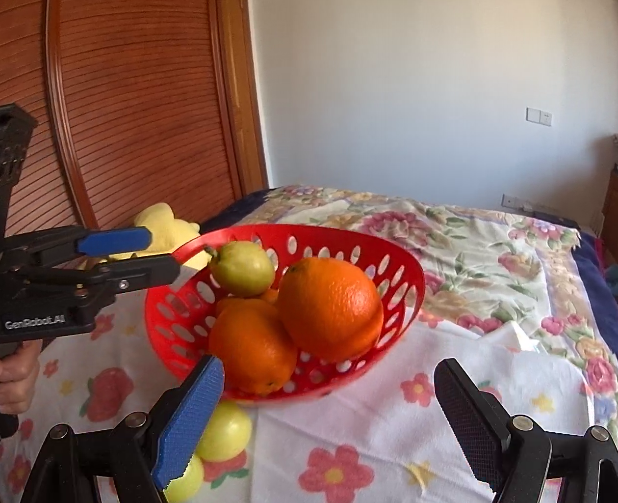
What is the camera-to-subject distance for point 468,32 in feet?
4.13

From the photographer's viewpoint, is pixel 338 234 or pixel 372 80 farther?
pixel 372 80

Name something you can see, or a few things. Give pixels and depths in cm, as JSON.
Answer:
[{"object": "wooden wardrobe doors", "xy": [141, 98], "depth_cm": 80.0}, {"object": "yellow-green pear", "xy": [242, 270], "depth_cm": 28.8}, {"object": "red perforated basket", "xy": [318, 232], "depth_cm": 35.1}]

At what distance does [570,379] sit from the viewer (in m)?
0.20

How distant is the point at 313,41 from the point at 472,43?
104.4cm

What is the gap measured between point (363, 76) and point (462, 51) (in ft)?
2.20

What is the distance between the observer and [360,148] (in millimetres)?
2013

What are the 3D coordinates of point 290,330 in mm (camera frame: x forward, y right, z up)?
(227, -15, -60)

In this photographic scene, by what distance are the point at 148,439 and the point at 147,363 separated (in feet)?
0.95

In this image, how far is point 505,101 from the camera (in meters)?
1.37

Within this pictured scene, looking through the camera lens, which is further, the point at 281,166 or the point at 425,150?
the point at 281,166

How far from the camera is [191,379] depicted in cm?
9.1

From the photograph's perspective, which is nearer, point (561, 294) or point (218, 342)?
point (218, 342)

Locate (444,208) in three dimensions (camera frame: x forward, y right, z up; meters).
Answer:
(1.163, 0.560, 0.189)

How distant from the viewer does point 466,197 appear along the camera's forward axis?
1.81m

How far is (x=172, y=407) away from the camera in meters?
0.08

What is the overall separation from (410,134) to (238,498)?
2.02 meters

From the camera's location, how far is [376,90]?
1.74 metres
